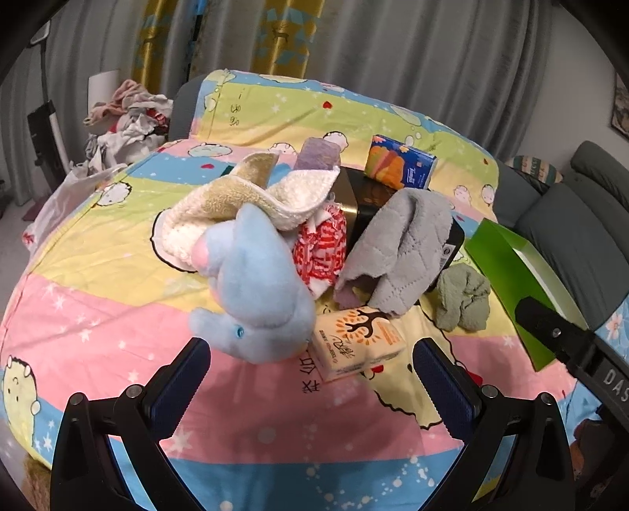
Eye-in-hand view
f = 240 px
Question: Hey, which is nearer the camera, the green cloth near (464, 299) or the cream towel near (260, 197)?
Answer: The cream towel is closest.

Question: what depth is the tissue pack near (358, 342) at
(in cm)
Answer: It's roughly 17.2 cm from the lens.

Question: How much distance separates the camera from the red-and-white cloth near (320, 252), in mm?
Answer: 173 mm or so.

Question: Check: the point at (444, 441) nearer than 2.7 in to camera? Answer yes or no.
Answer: No

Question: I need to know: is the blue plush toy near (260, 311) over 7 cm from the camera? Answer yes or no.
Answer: Yes

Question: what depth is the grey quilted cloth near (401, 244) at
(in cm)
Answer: 18.2 cm from the camera.

